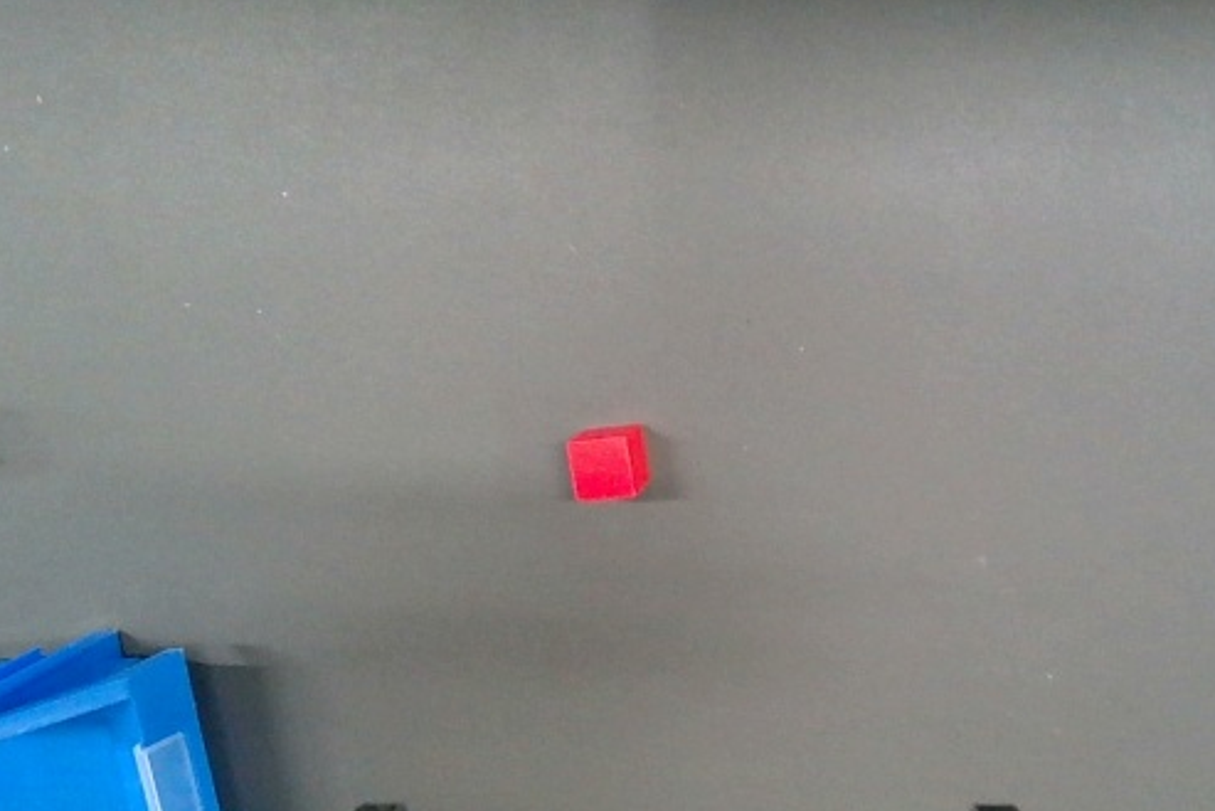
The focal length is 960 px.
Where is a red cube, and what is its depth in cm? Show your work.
Location: (607, 464)
Edges: (604, 427), (613, 500)
Size in the image = sqrt((613 - 604)^2 + (500 - 427)^2) = 74 px
Physical size ≈ 4.1 cm
Distance from the camera = focal length * physical size / size in the image = 960 * 4.1 / 74 = 53.2 cm
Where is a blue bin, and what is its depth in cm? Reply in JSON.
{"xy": [173, 772], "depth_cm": 58.6}
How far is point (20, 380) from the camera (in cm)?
58.5
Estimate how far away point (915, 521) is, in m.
0.56
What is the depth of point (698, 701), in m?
0.60
